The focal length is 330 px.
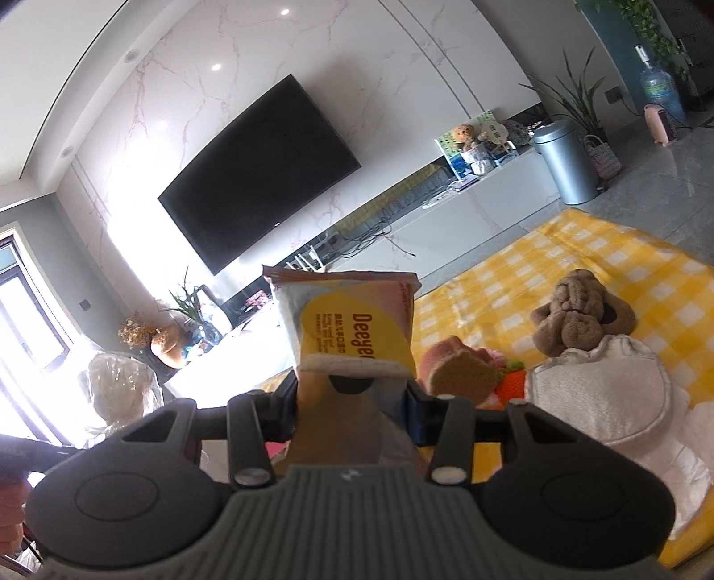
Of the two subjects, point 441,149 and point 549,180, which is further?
point 441,149

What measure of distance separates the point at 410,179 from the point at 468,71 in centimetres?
75.7

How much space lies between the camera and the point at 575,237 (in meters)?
0.46

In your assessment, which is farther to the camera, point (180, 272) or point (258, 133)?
point (180, 272)

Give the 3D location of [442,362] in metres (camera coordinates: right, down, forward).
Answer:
(0.080, 0.055, 0.285)

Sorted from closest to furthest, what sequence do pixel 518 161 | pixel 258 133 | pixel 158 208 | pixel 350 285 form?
1. pixel 350 285
2. pixel 518 161
3. pixel 258 133
4. pixel 158 208

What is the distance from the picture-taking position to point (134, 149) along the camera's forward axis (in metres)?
1.84

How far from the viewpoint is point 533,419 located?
0.245 feet

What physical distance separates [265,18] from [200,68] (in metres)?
0.52

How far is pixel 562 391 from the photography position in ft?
0.68

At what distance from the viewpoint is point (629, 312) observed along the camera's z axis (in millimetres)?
269

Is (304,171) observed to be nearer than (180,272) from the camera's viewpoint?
Yes

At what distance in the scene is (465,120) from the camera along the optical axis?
5.299 ft

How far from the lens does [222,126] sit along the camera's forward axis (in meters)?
1.75

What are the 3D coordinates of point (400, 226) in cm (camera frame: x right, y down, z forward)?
(25.7, -39.1, 172.6)

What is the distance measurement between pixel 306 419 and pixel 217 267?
2.16m

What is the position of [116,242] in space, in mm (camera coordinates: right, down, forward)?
(-1879, -467, 2156)

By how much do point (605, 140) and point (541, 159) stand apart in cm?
44.9

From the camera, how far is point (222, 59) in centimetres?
156.3

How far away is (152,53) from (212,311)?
198.3 cm

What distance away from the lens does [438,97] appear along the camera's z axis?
1576mm

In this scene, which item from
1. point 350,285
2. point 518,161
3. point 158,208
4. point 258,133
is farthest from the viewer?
point 158,208

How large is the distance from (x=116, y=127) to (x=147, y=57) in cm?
57.9
